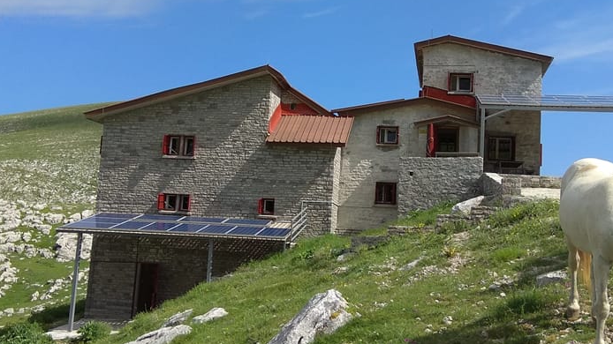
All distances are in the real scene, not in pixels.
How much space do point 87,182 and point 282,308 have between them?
160 feet

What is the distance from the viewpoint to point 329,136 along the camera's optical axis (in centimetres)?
3080

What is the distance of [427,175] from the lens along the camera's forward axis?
29.6 meters

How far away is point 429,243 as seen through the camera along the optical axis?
1793cm

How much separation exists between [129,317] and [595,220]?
26884mm

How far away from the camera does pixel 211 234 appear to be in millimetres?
25871

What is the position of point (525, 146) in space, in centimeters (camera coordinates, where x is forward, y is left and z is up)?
(3504, -1312, 151)

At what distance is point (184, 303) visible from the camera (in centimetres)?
2114

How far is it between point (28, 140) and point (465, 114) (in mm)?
61884

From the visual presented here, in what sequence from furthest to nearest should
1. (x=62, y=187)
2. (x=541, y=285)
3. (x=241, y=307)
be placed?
(x=62, y=187) → (x=241, y=307) → (x=541, y=285)

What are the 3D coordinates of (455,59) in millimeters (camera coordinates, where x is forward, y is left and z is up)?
(35956, -9166, 6934)

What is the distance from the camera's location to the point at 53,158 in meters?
66.7

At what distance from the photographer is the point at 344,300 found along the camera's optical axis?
10.6 metres

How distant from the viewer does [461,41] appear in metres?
35.6

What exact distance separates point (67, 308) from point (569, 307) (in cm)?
2949

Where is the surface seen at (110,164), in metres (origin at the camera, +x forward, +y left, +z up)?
(32.29, 10.50, 0.43)

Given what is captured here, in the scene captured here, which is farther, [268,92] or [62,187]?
[62,187]

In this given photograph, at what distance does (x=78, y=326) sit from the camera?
2709 centimetres

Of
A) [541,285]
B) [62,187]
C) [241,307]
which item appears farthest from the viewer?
[62,187]

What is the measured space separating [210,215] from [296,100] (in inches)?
335

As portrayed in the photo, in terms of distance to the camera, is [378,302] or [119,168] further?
[119,168]

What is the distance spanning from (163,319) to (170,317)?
981 mm

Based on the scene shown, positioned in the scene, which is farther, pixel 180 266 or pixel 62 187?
pixel 62 187
